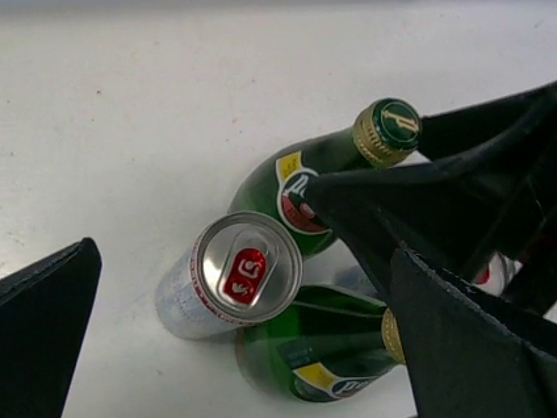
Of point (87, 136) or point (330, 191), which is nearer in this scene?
point (330, 191)

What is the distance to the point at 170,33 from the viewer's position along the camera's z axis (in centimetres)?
40.9

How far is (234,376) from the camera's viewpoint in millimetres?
353

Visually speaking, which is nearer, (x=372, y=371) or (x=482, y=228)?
(x=482, y=228)

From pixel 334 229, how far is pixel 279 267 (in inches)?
1.59

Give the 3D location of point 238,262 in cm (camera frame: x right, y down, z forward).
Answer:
(-1.8, 2.4, 23.7)

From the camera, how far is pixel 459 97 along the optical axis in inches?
19.70

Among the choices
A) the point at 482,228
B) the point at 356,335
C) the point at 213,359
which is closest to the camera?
the point at 482,228

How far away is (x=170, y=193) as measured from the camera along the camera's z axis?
1.221ft

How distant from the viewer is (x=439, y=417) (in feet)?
0.36

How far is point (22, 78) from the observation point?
358 mm

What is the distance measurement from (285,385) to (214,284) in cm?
9.6

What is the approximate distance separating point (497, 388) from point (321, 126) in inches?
14.39

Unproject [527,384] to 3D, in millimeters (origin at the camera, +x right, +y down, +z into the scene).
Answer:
(35, 25, 74)

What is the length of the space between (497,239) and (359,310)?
11.2cm

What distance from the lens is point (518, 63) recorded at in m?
0.55

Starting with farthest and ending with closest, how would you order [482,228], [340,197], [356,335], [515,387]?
[356,335] → [340,197] → [482,228] → [515,387]

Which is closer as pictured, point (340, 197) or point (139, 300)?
point (340, 197)

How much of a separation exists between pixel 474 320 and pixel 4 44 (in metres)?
0.38

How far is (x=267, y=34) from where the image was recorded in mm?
442

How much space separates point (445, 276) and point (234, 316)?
129 millimetres

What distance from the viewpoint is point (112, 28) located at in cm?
39.2

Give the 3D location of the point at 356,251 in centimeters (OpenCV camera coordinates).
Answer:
(3.2, 1.7, 21.1)
